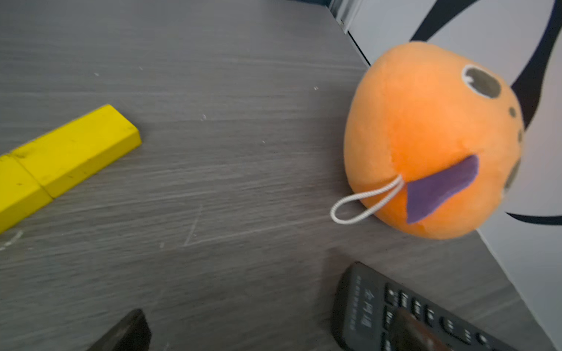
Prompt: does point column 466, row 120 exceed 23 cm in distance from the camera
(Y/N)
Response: N

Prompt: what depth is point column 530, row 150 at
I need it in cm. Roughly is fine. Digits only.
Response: 24

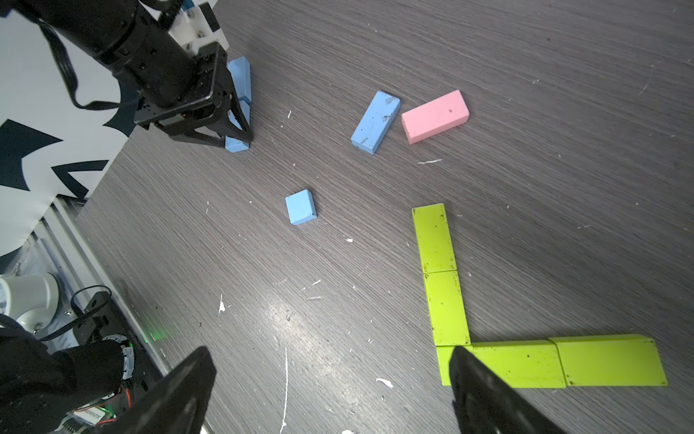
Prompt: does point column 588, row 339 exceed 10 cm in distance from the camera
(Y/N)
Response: Y

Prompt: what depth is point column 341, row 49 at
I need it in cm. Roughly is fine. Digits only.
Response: 32

